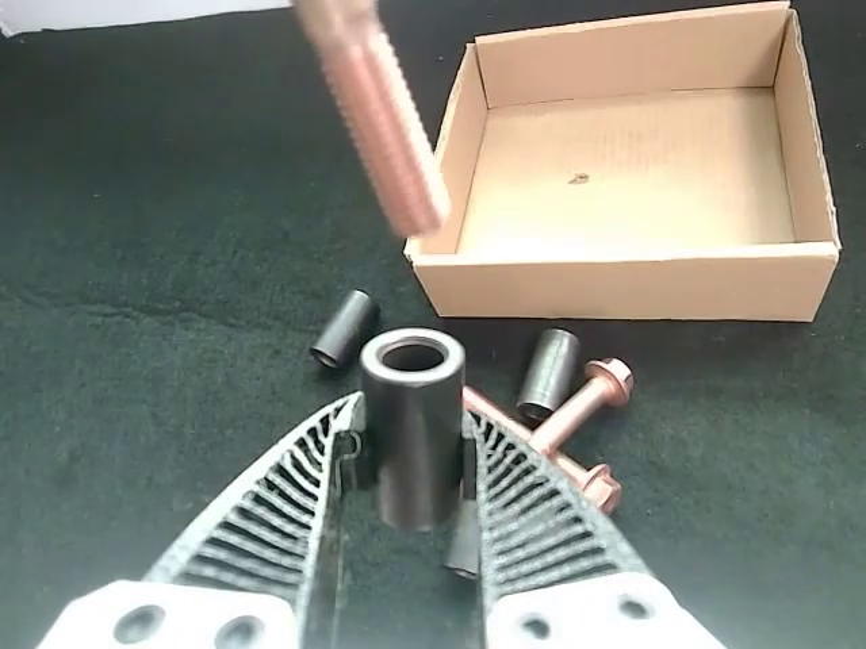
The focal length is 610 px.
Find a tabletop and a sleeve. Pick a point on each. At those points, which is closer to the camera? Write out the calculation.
Tabletop: pixel (164, 271), depth ≈ 38.4 cm
Sleeve: pixel (413, 438), depth ≈ 11.5 cm
Compare the depths: 11.5 < 38.4
Closer: sleeve
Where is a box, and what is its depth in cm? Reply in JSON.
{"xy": [623, 287], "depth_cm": 25.5}
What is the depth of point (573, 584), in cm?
8.0
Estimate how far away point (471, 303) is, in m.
0.288
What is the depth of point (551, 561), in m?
0.086
